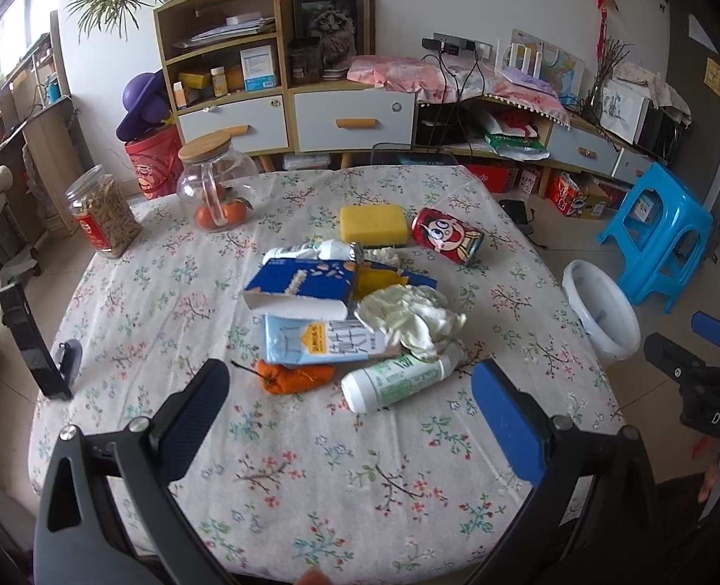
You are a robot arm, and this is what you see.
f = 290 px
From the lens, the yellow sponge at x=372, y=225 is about 0.364 m away.
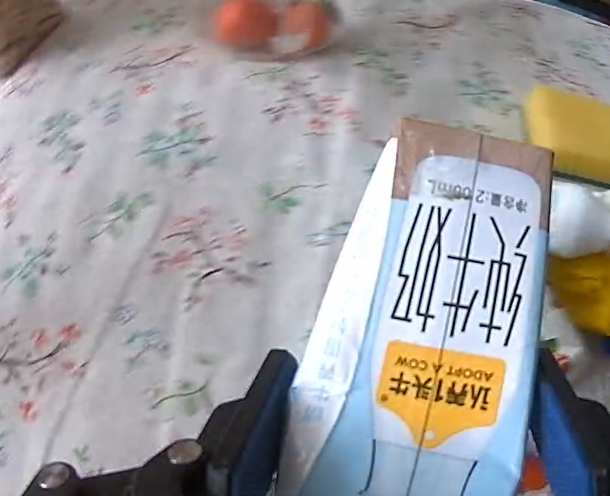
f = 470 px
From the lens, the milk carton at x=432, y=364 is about 0.094 m away.
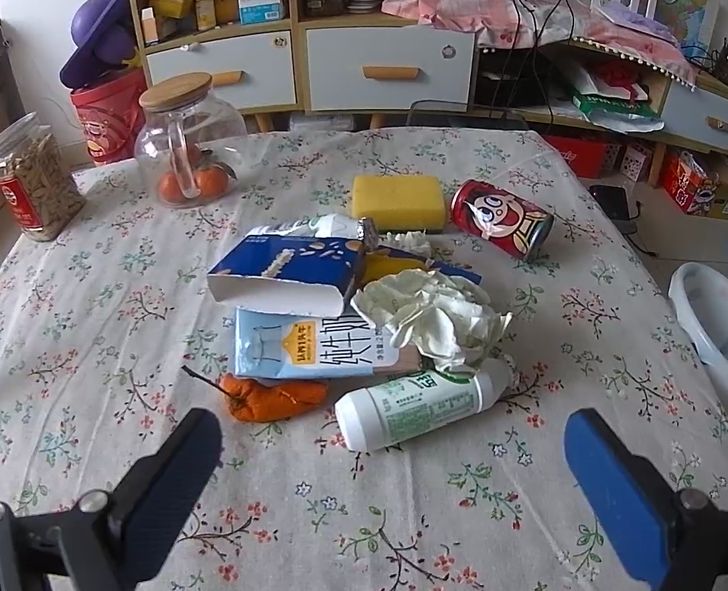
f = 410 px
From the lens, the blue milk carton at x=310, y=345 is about 0.256 m away.
